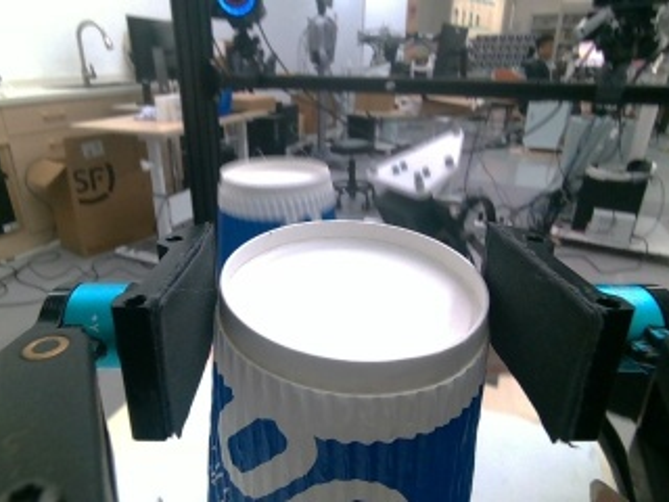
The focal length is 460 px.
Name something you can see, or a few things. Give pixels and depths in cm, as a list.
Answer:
- cup (348,356): 7.3 cm

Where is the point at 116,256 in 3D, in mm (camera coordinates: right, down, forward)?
(-1239, 30, 2501)

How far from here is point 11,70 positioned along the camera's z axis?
263.2 cm

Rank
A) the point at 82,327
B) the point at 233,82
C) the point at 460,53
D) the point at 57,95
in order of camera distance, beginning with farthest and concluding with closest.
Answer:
1. the point at 460,53
2. the point at 57,95
3. the point at 233,82
4. the point at 82,327

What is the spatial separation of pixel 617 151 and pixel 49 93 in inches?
130.17

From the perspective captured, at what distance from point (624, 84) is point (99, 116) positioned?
2.81 m

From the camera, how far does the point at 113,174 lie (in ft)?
8.11

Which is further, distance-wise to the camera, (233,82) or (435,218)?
(233,82)

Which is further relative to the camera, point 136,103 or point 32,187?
point 136,103

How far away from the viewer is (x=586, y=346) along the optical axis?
7.0cm

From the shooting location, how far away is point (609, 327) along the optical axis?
6.8cm

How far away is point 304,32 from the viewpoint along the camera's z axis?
4256 millimetres

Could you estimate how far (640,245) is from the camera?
8.669 feet

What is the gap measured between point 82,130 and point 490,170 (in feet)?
9.47

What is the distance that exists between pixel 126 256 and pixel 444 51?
230.2cm

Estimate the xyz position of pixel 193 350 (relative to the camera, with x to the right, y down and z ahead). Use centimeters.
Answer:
(-2.6, 1.8, 8.3)

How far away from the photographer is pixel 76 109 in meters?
2.63

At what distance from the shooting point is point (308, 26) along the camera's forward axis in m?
4.17
